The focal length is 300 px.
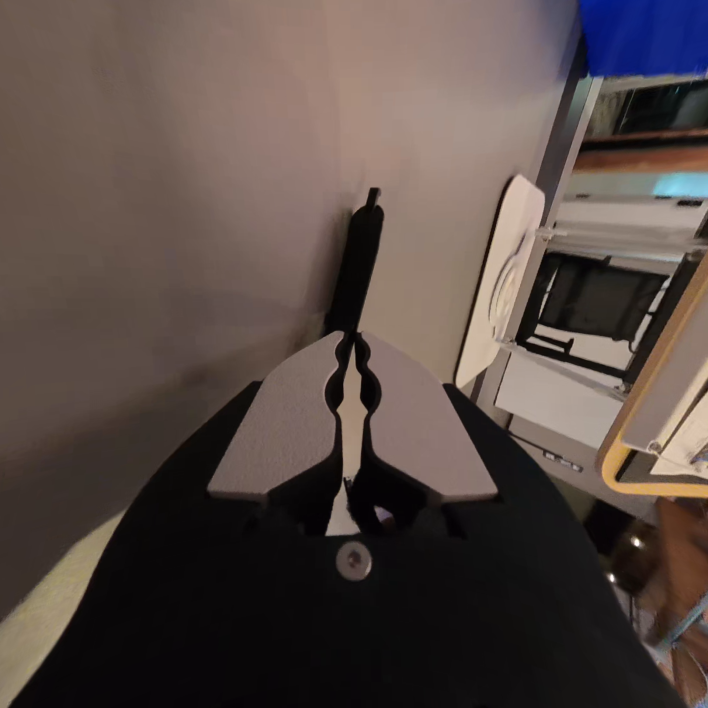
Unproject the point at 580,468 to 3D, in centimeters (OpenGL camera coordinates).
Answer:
(324.3, -163.1, -424.4)

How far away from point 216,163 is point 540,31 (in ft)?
0.95

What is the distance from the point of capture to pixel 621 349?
11.121ft

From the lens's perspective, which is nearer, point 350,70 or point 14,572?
point 14,572

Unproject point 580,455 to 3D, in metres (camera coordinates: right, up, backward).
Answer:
(3.571, -1.595, -4.681)

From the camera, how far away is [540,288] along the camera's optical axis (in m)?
1.73

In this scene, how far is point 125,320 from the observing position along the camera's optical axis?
0.09m

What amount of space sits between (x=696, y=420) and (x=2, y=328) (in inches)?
17.69

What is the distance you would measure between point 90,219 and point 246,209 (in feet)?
0.14

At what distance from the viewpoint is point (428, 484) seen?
0.07 meters

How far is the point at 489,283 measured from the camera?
313 mm

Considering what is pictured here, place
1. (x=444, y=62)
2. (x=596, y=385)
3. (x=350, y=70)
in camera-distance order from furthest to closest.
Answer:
(x=596, y=385) → (x=444, y=62) → (x=350, y=70)

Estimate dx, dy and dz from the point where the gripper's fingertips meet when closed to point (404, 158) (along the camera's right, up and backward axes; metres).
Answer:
(0.027, 0.094, -0.012)

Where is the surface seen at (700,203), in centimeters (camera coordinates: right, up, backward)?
(299.4, 129.7, -256.4)

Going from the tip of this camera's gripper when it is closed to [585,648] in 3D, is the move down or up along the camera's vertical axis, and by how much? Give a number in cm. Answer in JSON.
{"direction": "down", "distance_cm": 4.9}

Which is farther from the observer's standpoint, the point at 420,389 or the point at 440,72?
the point at 440,72

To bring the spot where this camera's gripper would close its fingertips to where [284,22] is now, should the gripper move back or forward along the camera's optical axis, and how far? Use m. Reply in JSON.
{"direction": "back", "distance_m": 0.051}

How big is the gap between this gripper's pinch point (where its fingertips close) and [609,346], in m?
4.44

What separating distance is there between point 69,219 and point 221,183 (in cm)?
4.1

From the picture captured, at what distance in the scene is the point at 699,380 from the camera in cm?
23.3

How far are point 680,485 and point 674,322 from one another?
0.19 m

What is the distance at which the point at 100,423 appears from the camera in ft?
0.30

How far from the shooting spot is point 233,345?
117 millimetres

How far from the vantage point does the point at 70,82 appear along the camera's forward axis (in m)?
0.07

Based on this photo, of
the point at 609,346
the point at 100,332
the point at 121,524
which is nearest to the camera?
the point at 121,524

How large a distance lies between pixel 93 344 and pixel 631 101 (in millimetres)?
6929
